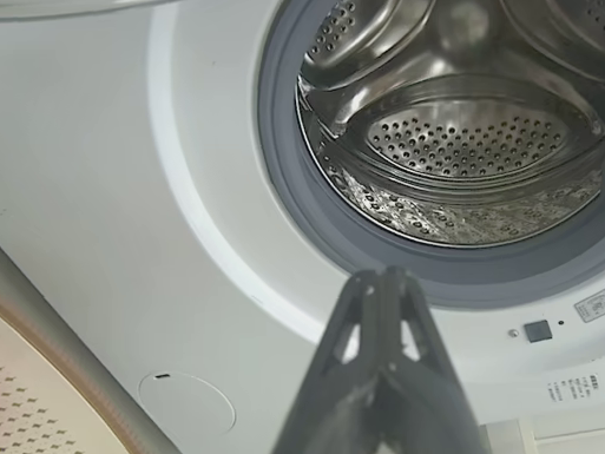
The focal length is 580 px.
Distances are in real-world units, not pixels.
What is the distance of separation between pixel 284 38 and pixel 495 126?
0.466 meters

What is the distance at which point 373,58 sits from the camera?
81.4 cm

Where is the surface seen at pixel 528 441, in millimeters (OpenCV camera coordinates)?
(779, 749, 1900)

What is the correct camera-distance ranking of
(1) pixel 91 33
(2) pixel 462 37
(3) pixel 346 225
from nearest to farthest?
(1) pixel 91 33 → (3) pixel 346 225 → (2) pixel 462 37

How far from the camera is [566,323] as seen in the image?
20.24 inches

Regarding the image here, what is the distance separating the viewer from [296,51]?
1.463ft

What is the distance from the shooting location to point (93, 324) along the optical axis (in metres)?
0.638

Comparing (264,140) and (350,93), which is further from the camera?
(350,93)

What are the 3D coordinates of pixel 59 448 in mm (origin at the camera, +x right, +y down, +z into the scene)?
(-208, 192, 525)

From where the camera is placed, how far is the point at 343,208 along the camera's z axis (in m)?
0.538

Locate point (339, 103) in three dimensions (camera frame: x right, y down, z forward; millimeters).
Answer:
(54, -181, 867)

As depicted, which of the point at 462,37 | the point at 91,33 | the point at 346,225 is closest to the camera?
the point at 91,33

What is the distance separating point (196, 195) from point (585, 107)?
1.776ft

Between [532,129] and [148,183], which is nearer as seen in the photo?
[148,183]

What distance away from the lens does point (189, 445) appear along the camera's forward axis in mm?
722

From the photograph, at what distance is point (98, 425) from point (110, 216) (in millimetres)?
180

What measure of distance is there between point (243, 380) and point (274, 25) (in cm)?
36.5

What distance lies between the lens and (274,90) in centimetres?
46.7

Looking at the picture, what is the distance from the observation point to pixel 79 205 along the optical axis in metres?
0.554

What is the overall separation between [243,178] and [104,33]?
0.150 m

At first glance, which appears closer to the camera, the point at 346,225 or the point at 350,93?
the point at 346,225

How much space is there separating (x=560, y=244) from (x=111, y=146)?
1.292 feet

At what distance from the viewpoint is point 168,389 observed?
0.668 metres
